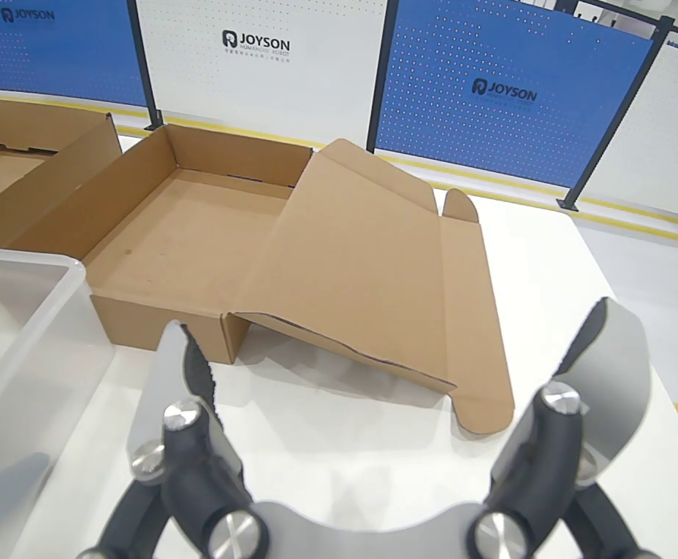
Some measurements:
**Question:** How far into the scene is the point at 322,394, counting from the camera? I need it in meters. Round it.
**Answer:** 0.3 m

**Question:** How far into the scene is the point at 36,36, counting from the camera? I need it in meters. Round it.
**Answer:** 2.3 m

**Question:** How far into the scene is the point at 324,126, counting from the camera? I need it in meters. Round it.
**Answer:** 2.4 m

**Question:** How far into the scene is the point at 664,17, counting from the camera? I need it in meters. Round it.
**Answer:** 1.6 m

